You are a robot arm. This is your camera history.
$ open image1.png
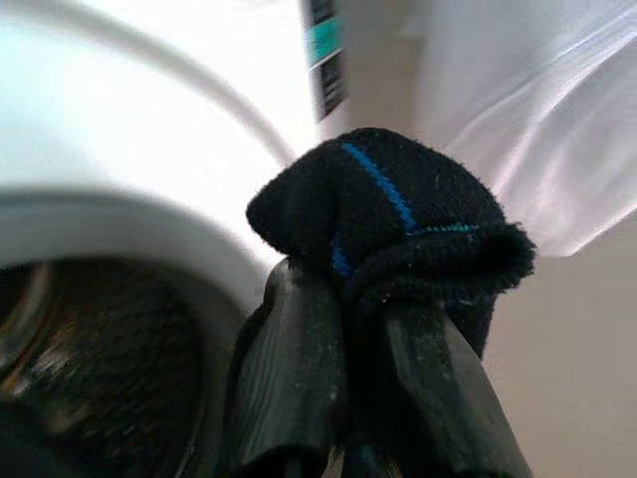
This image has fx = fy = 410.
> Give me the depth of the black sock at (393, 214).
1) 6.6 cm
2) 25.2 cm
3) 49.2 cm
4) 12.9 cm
1) 6.6 cm
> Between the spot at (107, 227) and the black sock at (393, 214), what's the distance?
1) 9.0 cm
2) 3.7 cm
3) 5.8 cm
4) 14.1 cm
4) 14.1 cm
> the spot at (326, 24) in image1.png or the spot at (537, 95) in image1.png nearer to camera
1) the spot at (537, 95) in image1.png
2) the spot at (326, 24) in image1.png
1) the spot at (537, 95) in image1.png
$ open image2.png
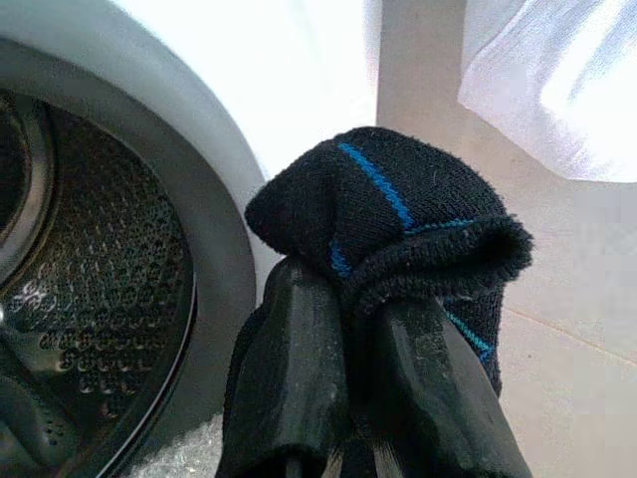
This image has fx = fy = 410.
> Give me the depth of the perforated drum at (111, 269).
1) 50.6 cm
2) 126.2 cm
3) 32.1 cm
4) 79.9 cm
1) 50.6 cm
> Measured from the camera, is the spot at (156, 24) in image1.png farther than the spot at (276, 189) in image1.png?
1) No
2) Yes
2) Yes
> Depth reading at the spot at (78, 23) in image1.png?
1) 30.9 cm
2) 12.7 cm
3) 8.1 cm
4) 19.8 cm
2) 12.7 cm
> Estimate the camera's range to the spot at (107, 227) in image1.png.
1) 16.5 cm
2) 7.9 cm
1) 16.5 cm
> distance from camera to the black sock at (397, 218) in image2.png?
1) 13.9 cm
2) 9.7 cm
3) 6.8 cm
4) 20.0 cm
3) 6.8 cm
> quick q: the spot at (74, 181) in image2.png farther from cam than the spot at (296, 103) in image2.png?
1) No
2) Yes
2) Yes
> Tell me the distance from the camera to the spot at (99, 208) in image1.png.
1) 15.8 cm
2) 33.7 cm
1) 15.8 cm
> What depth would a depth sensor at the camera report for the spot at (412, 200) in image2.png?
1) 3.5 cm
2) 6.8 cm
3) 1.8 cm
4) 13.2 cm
2) 6.8 cm
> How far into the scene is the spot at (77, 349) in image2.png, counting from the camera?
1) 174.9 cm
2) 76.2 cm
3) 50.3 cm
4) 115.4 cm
3) 50.3 cm
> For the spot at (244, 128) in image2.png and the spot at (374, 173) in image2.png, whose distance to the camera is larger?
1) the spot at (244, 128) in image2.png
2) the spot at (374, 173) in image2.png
1) the spot at (244, 128) in image2.png
